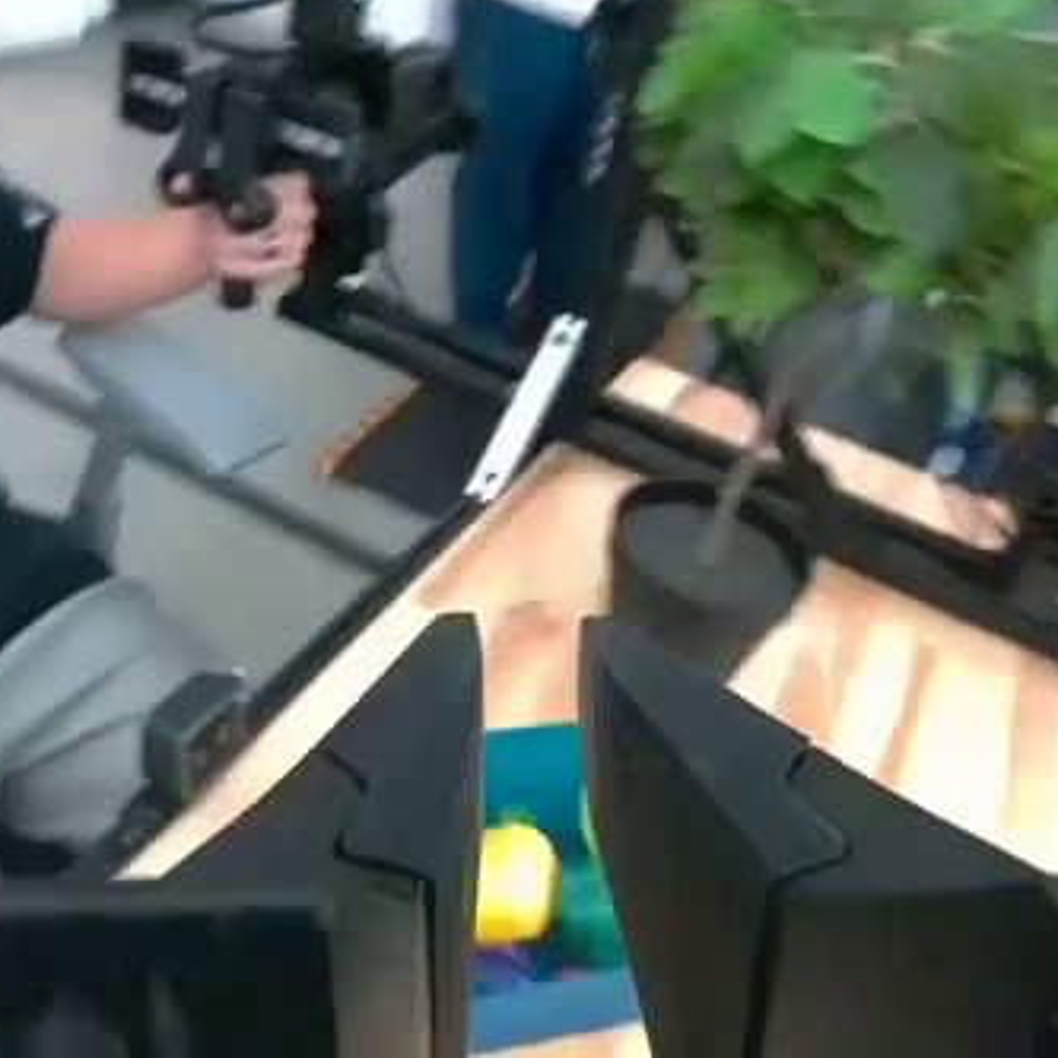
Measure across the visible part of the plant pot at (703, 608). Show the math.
True span ≈ 11.5 cm
Edge pixels: (613, 517), (782, 618)
Span in pixels = √((782 − 613)² + (618 − 517)²) = 197 px
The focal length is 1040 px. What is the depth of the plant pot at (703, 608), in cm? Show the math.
Depth = focal length × true span ÷ span in pixels = 1040 × 11.5 ÷ 197 = 60.7 cm
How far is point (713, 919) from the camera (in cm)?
7.1
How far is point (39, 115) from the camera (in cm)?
365.1
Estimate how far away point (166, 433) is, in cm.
88.2
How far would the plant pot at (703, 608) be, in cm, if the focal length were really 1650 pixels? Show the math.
Depth = focal length × true span ÷ span in pixels = 1650 × 11.5 ÷ 197 = 96.3 cm
